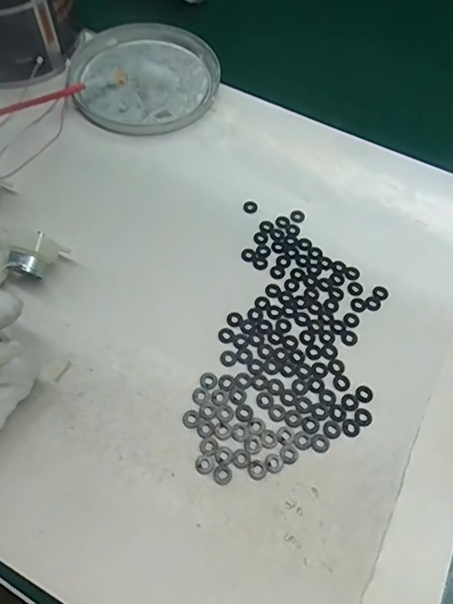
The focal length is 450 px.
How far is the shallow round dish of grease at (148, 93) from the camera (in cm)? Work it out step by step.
Edge pixels: (66, 79), (220, 79)
Actual span: about 14.0 cm
Apparent span = 220 - 66 = 154 px
Depth = focal length * actual span / apparent span = 450 * 14.0 / 154 = 40.9 cm
